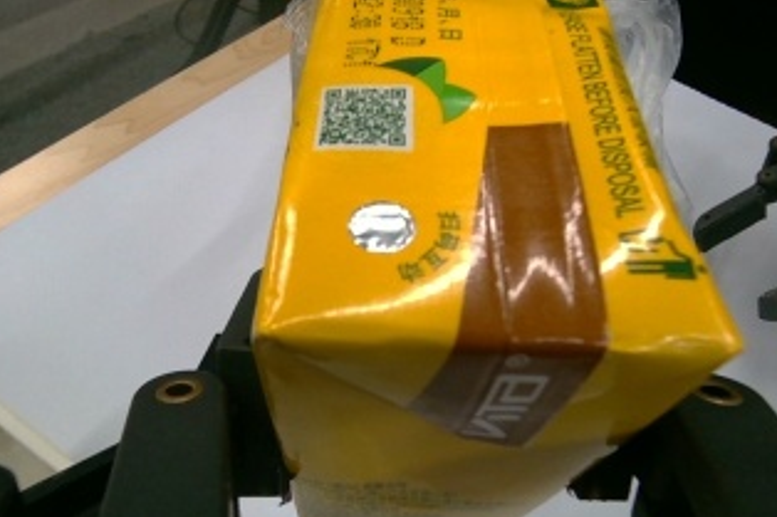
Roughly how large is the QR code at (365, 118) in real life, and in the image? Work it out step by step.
Physical size ≈ 1.1 cm
Endpoints: (320, 118), (412, 118)
Apparent size = 412 - 320 = 92 px
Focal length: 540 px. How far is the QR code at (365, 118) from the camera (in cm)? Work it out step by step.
Distance from the camera = focal length * physical size / apparent size = 540 * 1.1 / 92 = 6.5 cm
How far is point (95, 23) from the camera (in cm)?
151.4
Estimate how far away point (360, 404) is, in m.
0.061
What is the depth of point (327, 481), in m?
0.084
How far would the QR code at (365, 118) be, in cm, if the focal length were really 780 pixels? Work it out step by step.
Distance from the camera = focal length * physical size / apparent size = 780 * 1.1 / 92 = 9.3 cm
